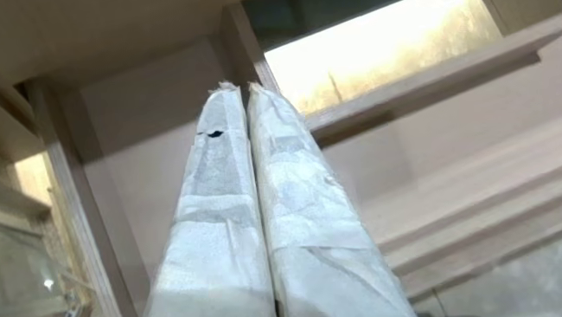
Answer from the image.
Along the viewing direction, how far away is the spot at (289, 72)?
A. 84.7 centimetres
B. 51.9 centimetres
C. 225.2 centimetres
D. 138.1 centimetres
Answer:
A.
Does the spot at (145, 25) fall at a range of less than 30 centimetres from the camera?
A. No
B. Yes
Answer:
A.
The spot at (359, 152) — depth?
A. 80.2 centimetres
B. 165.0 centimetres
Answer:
A.
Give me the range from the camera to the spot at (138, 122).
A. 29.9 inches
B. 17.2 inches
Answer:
A.
